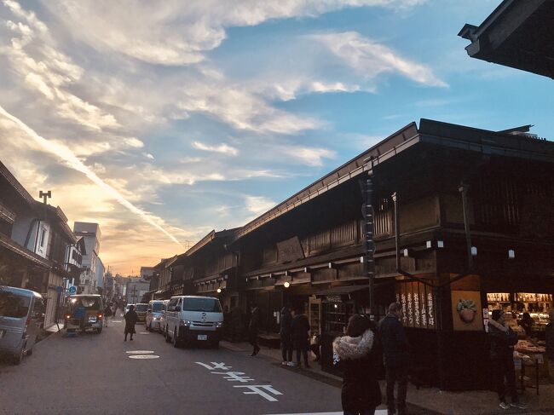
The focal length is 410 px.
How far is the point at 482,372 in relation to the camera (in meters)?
9.91

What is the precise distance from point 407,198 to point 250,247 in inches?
602

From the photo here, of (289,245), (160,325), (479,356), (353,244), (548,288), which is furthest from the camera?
(160,325)

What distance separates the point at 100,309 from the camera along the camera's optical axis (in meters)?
27.5

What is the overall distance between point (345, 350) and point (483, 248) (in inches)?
282

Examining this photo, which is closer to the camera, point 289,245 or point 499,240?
point 499,240

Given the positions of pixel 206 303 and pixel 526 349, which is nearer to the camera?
pixel 526 349

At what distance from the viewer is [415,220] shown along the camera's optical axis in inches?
443

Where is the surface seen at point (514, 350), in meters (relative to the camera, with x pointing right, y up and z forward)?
(5.40, -3.26, 9.29)

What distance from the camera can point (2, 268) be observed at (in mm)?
15164

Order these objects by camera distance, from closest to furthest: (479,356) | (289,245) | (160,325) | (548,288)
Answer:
1. (479,356)
2. (548,288)
3. (289,245)
4. (160,325)

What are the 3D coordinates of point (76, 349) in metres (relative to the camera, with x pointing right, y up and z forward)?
(-8.58, -6.08, 17.44)

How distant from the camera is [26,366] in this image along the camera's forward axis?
1239cm

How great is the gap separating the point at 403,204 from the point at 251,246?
15.0m

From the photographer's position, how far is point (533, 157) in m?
10.5

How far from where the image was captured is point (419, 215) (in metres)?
11.1

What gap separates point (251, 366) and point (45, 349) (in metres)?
9.76

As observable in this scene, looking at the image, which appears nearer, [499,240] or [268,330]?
[499,240]

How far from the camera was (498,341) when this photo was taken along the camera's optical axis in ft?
28.2

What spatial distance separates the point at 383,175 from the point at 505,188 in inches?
135

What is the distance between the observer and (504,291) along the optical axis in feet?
36.9

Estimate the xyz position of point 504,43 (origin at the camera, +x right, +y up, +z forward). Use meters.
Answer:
(2.81, 2.04, 5.05)

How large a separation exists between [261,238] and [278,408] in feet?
53.8
